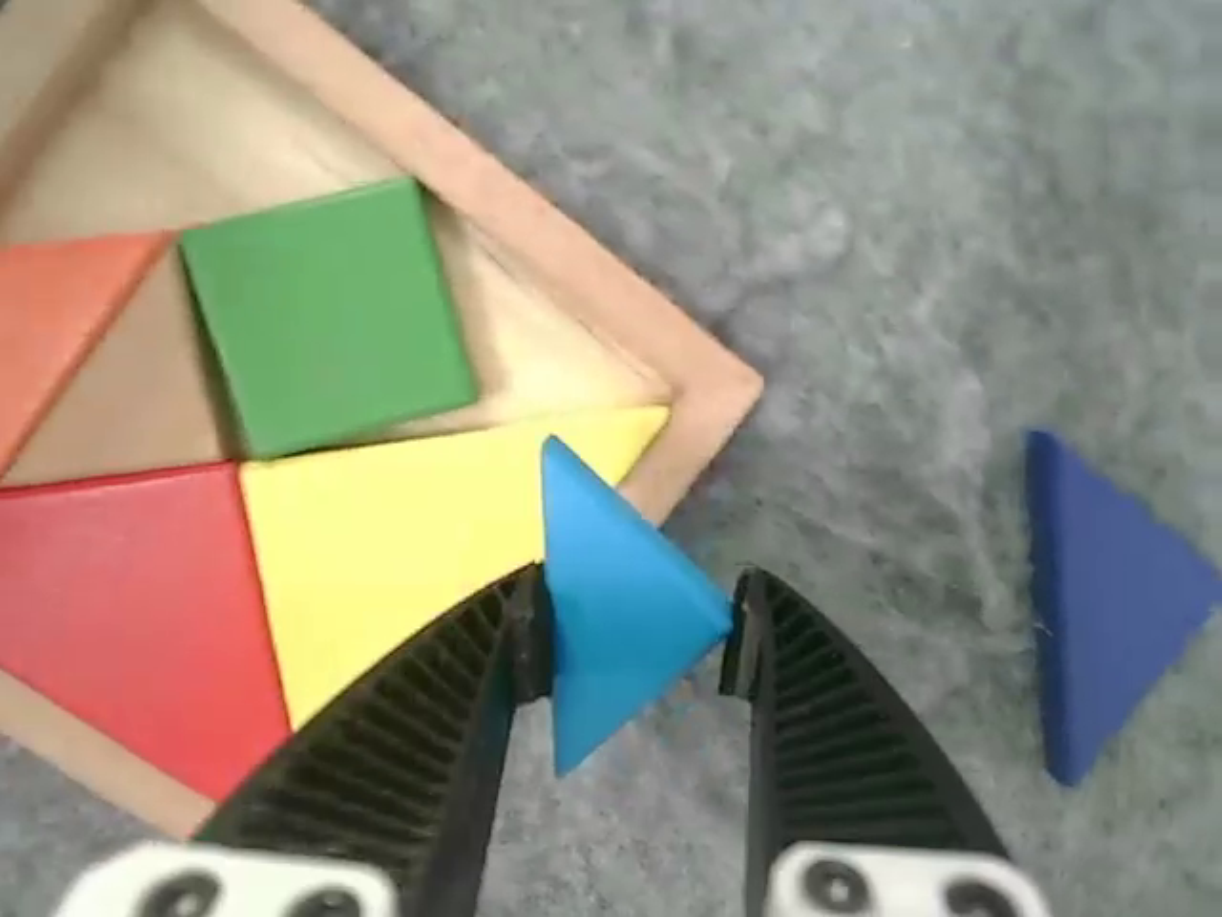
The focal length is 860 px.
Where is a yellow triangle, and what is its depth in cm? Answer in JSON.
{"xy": [375, 535], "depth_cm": 13.9}
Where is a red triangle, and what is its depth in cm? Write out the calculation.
Position in the image: (134, 619)
Opposite edges: (118, 476), (152, 762)
Size in the image = sqrt((152 - 118)^2 + (762 - 476)^2) = 288 px
Physical size: about 4.7 cm
Depth = focal length * physical size / size in the image = 860 * 4.7 / 288 = 14.0 cm
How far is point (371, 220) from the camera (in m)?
0.130
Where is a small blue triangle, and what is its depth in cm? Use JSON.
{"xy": [638, 610], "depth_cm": 12.0}
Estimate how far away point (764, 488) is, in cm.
15.4
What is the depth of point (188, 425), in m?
0.133
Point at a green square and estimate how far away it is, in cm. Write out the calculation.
Position in the image: (333, 323)
Opposite edges: (296, 203), (362, 434)
Size in the image = sqrt((362 - 296)^2 + (434 - 203)^2) = 240 px
Physical size: about 3.6 cm
Depth = focal length * physical size / size in the image = 860 * 3.6 / 240 = 12.9 cm
